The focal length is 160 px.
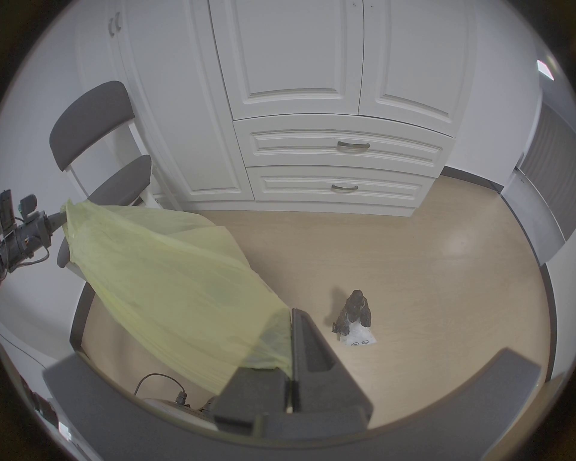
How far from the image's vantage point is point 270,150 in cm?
51.6

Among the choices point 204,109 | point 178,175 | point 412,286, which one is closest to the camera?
point 204,109

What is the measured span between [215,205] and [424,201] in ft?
4.04

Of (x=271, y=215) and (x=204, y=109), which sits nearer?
(x=204, y=109)

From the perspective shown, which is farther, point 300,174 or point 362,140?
point 300,174

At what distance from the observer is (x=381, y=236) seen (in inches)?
25.14

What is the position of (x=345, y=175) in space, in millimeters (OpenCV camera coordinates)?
(221, -214, 559)

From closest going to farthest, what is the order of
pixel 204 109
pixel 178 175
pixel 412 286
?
pixel 204 109, pixel 412 286, pixel 178 175

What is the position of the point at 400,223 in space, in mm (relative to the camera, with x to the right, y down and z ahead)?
(566, -39, 676)

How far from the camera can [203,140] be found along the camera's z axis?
0.49 m

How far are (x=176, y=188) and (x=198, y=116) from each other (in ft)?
1.42

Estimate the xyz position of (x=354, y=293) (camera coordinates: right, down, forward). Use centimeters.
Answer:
(17.0, 15.8, 36.1)

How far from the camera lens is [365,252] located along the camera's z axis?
59.9cm

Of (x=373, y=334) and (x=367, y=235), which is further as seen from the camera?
(x=367, y=235)

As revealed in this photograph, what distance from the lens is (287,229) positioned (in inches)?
27.80

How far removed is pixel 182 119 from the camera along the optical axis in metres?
0.42

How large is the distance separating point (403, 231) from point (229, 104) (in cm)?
87.7

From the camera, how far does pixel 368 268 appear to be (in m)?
0.56

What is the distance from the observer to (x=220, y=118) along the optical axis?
0.43m

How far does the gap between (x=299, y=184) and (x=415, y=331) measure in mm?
706

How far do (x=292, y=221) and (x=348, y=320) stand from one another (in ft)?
1.58

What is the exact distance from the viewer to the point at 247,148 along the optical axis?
0.51 metres

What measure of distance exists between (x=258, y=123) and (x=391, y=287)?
0.74 m
